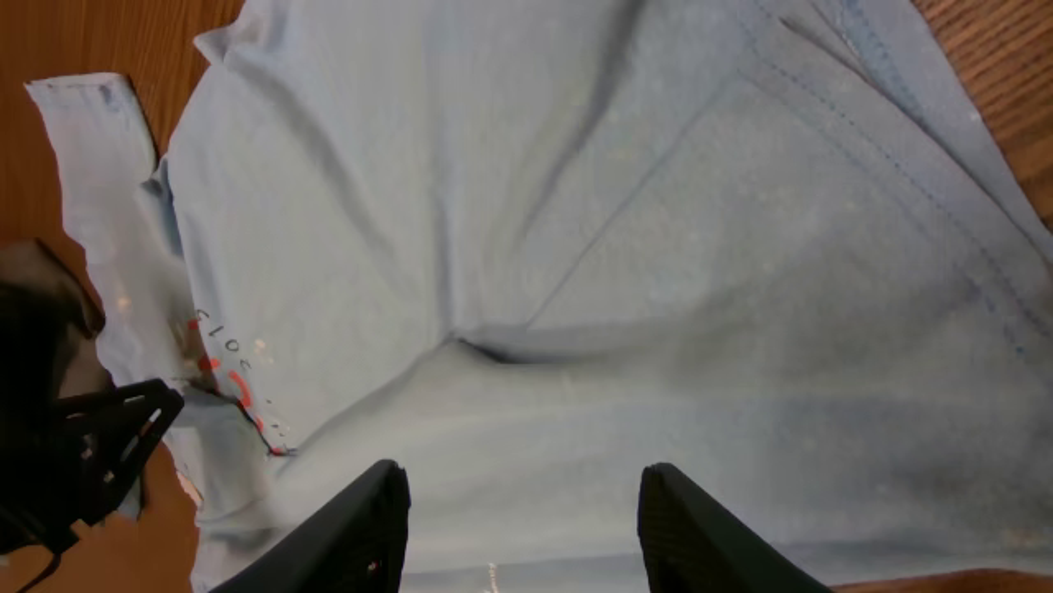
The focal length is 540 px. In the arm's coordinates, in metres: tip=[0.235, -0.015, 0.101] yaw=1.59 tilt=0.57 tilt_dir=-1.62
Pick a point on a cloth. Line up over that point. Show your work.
Cloth: at (634, 191)
Going straight down, the gripper lands at: (701, 292)
Offset right in the image ≈ -0.027 m
Offset up in the image ≈ 0.032 m
Image right, in the arm's axes = (cos(yaw), sin(yaw)) = (cos(1.59), sin(1.59)) = (-0.019, 1.000)
Image up, in the arm's axes = (-sin(yaw), cos(yaw)) = (-1.000, -0.019)
Move = offset right · image right + offset up · image up = -0.027 · (-0.019, 1.000) + 0.032 · (-1.000, -0.019) = (-0.031, -0.028) m
Target = tip + move = (0.235, -0.015) + (-0.031, -0.028) = (0.204, -0.043) m
Length of the move = √((-0.031)² + (-0.028)²) = 0.042 m
Lined up to begin with (within 0.02 m)? 0.042 ≥ 0.02, so no
